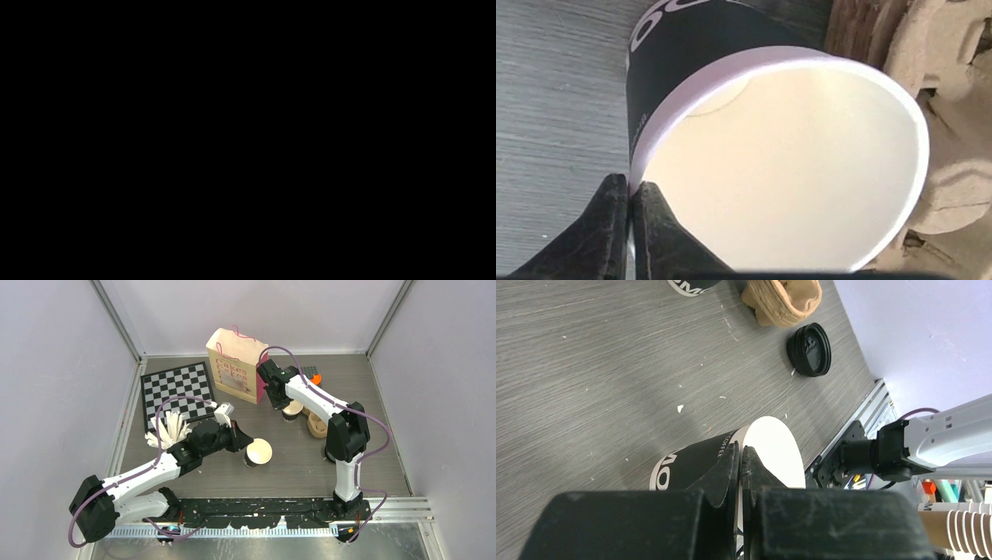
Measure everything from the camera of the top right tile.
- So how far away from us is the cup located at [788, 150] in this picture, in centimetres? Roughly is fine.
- 18 centimetres.
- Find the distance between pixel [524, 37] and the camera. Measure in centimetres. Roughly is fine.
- 20 centimetres.
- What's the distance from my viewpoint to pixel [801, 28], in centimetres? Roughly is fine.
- 26 centimetres.
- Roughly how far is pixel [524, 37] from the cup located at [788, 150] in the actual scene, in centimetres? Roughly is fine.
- 12 centimetres.
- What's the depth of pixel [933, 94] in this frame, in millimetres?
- 255 millimetres.
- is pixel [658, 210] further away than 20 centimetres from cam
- No.
